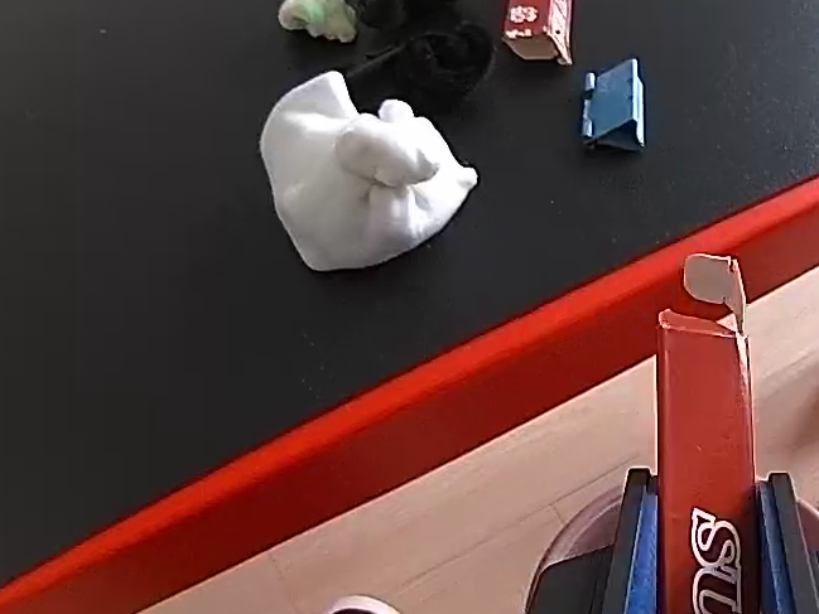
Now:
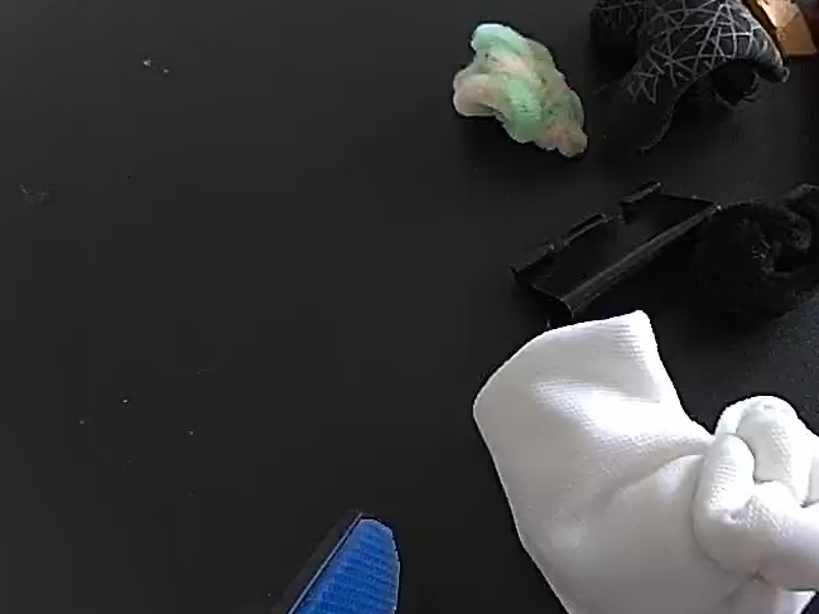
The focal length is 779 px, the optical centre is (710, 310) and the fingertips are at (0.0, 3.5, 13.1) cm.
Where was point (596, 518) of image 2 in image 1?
[305, 177]
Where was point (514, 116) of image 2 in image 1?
[309, 20]
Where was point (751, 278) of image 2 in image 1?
[427, 74]
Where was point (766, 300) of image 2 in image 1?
[440, 88]
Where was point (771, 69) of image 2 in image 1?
out of view
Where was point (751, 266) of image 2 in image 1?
[425, 66]
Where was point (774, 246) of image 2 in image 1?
[437, 51]
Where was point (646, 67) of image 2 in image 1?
out of view
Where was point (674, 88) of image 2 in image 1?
out of view
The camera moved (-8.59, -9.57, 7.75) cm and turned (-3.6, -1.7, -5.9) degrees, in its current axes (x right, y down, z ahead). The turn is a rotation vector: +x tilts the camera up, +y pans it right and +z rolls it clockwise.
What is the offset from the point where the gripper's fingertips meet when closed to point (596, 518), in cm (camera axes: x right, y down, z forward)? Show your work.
In image 1: (305, 177)
Lens distortion: too large to triangulate
Depth ≈ 12.0 cm
Right of the camera = (x - centre x) · depth / focal length = (596 - 710) · 12.0 / 779 = -1.8 cm
Down from the camera = (y - centre y) · depth / focal length = (518 - 310) · 12.0 / 779 = 3.2 cm
Offset = (right, down, depth) - fingertips = (-1.8, 3.2, 12.0) - (0.0, 3.5, 13.1) = (-1.8, -0.3, -1.1) cm
Between the fingers? yes
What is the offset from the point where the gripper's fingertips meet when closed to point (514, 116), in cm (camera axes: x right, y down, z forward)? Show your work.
In image 1: (309, 20)
Lens distortion: too large to triangulate
Depth ≈ 16.9 cm
Right of the camera ≈ -4.4 cm
Down from the camera ≈ -4.4 cm
Offset = (right, down, depth) - fingertips = (-4.4, -4.4, 16.9) - (0.0, 3.5, 13.1) = (-4.4, -7.9, 3.8) cm
Between the fingers? no
